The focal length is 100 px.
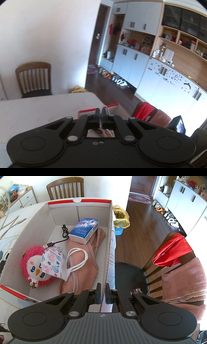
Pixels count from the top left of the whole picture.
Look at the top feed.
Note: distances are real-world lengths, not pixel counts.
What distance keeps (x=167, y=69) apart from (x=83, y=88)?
1517 millimetres

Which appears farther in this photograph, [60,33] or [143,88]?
[143,88]

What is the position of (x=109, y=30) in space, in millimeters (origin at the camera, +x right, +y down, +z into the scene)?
(218, -1769, 2601)

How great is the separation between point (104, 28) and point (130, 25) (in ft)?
3.244

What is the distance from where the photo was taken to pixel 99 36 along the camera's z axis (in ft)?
9.090

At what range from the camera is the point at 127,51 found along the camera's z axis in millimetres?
2157

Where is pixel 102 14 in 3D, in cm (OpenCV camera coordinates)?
(0.2, -226.6, 235.5)

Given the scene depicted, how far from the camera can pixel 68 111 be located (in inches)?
19.19

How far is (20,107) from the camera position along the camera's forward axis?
39.4cm

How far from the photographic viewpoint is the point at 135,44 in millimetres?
2229

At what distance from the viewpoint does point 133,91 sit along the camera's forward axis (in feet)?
7.503

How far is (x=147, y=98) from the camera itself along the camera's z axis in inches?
74.05

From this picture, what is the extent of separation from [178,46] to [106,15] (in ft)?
7.453

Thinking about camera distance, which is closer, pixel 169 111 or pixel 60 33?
pixel 60 33

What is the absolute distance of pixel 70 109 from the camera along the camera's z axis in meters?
0.499

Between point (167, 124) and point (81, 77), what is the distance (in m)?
1.244

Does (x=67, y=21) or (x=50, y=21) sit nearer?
(x=50, y=21)
